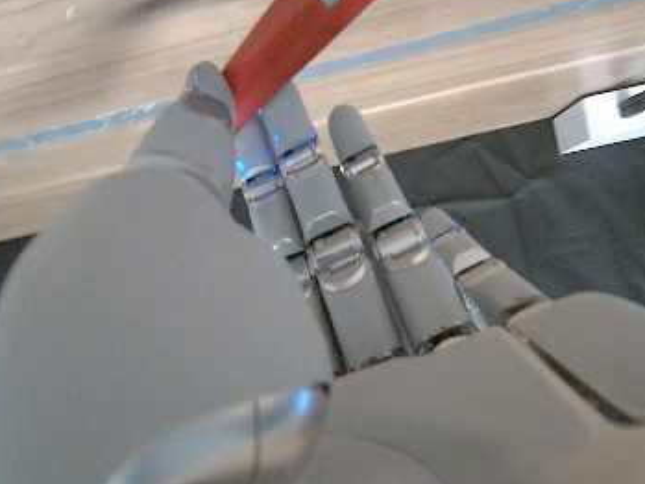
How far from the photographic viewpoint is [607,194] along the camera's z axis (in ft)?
1.666

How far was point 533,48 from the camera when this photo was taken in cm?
30.9

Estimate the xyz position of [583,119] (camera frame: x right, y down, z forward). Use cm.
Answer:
(28.8, -12.4, 45.9)

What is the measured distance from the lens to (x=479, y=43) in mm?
283

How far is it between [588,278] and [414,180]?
239 mm

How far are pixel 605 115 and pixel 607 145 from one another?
0.256 feet

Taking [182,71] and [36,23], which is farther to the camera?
[182,71]

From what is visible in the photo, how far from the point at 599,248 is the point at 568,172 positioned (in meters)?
0.094

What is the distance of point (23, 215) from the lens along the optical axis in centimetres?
47.1

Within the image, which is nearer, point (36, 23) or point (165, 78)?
point (36, 23)

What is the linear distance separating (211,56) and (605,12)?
257 millimetres

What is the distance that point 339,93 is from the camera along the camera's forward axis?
1.039ft

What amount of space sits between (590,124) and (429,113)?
0.195m

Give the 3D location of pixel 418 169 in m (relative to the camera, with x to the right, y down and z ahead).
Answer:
(0.123, -0.085, 0.531)

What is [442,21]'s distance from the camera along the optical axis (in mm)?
246

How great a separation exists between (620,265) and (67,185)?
623 millimetres

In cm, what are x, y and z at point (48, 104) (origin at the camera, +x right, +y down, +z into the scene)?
(-16.2, -7.4, 24.6)

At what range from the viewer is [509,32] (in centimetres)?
27.8

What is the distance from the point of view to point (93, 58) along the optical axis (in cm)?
21.1

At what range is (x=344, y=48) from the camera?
0.829ft
